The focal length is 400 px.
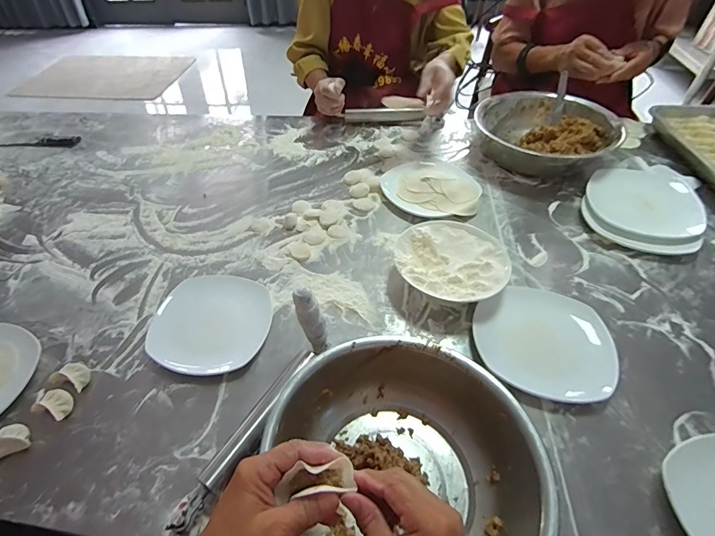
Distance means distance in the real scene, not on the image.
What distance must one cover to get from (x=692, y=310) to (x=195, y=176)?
3.036ft

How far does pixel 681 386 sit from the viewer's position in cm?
57.6

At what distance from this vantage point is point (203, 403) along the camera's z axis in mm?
517

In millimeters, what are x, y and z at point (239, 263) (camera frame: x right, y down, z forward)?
(-213, -8, 697)

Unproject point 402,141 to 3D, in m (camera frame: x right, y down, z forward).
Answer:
(0.104, -0.307, 0.991)

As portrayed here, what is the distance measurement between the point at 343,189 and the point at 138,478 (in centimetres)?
62.0

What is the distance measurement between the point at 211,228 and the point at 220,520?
1.882 feet

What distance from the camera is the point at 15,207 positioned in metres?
0.77

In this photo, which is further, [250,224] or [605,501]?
[250,224]

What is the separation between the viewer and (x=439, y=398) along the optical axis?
0.51 meters

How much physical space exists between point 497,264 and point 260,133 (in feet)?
2.23

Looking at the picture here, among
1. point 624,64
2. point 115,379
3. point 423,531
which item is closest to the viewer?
point 423,531

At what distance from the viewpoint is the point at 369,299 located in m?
0.65

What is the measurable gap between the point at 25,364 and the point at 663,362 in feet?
2.92

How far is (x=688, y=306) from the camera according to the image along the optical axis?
66.5cm

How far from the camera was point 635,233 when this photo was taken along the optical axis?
2.465ft

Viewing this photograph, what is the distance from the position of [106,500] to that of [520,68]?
125.2 cm

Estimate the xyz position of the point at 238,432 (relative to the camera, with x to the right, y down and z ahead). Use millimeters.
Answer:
(-143, 195, 463)

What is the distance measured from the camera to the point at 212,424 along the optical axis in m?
0.50

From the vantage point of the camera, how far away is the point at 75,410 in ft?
1.64

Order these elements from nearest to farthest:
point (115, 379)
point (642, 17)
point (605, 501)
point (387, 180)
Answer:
point (605, 501) → point (115, 379) → point (387, 180) → point (642, 17)

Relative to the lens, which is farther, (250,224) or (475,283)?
(250,224)

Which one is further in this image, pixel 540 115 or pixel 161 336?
pixel 540 115
